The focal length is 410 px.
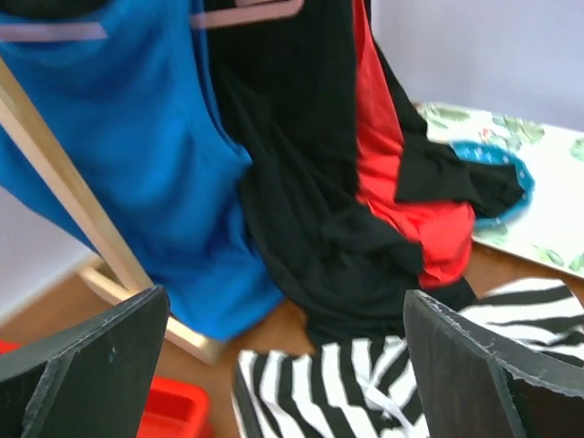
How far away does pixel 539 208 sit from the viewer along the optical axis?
588mm

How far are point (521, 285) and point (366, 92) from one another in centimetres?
29.8

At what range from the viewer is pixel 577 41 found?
2.081ft

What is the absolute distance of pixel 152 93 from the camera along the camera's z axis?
1.290ft

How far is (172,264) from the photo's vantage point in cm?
55.2

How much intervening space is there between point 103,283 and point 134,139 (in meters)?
0.237

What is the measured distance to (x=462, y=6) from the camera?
0.727 m

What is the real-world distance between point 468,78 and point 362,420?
26.97 inches

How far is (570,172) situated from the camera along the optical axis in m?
0.629

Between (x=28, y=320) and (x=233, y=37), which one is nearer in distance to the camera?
(x=233, y=37)

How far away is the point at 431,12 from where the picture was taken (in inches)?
30.44

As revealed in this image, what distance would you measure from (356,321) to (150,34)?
0.365 m

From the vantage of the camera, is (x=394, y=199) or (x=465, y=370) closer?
(x=465, y=370)

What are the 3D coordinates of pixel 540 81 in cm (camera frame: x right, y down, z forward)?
(43.7, -24.2, 70.7)

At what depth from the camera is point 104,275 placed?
1.922ft

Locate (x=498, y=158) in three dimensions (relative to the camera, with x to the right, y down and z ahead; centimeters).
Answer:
(33.2, -9.8, 64.9)

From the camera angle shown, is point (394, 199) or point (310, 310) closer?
point (310, 310)

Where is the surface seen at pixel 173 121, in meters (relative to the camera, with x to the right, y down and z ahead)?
(-0.114, -0.093, 0.401)

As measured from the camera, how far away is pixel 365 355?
45.5 centimetres

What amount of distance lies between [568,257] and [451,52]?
46.4 cm

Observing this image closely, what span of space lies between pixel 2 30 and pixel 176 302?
32.6cm

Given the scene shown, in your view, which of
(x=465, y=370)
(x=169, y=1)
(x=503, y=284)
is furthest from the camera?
(x=503, y=284)

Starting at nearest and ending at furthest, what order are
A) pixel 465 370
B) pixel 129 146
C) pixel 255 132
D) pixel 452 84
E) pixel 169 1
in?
pixel 465 370 → pixel 169 1 → pixel 129 146 → pixel 255 132 → pixel 452 84
